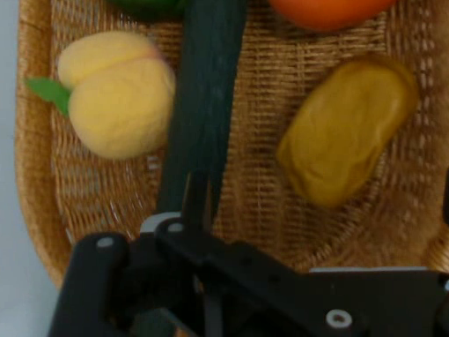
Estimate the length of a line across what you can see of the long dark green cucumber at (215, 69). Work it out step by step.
Physical size ≈ 3.4 cm
Edge pixels: (180, 64), (236, 72)
Size in pixels = √((236 - 180)² + (72 - 64)²) = 57 px
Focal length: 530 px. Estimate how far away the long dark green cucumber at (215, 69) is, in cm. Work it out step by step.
Distance from the camera = focal length × physical size / size in pixels = 530 × 3.4 / 57 = 31.6 cm
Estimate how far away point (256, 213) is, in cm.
35.3
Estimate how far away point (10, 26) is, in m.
0.41
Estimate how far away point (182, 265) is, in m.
0.13
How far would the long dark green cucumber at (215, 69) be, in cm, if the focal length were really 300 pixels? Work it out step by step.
Distance from the camera = focal length × physical size / size in pixels = 300 × 3.4 / 57 = 17.9 cm
